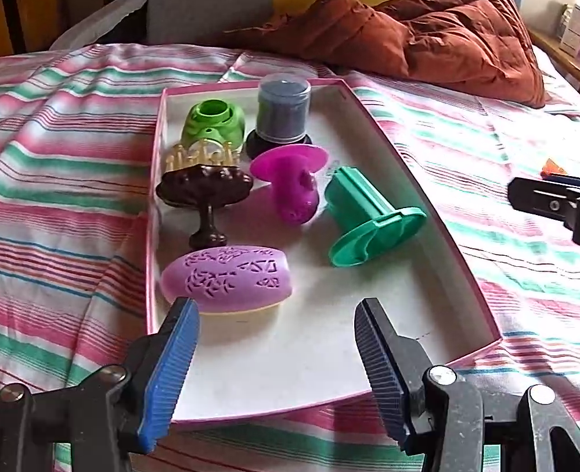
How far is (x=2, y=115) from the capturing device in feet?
1.092

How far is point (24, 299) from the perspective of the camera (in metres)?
0.195

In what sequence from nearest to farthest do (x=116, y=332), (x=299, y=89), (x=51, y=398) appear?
(x=51, y=398)
(x=116, y=332)
(x=299, y=89)

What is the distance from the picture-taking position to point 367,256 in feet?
0.761

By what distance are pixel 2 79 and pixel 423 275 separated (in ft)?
2.146

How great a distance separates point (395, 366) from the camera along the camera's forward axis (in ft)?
0.280

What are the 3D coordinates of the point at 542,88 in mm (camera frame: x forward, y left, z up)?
(490, -467, 258)

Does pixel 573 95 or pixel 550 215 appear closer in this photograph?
pixel 550 215

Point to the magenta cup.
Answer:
(293,177)

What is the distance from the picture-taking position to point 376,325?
4.04 inches

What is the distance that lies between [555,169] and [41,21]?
4.854 ft

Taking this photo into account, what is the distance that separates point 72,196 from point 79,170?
0.114 feet

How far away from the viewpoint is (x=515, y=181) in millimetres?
167

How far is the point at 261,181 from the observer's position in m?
0.278

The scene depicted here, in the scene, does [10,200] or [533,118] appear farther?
[533,118]

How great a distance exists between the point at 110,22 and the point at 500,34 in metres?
0.850

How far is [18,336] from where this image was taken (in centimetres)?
17.6

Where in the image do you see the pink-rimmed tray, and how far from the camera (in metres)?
(453,264), 0.219 metres

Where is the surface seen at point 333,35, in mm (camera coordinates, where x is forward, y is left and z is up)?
(398, -57, 251)
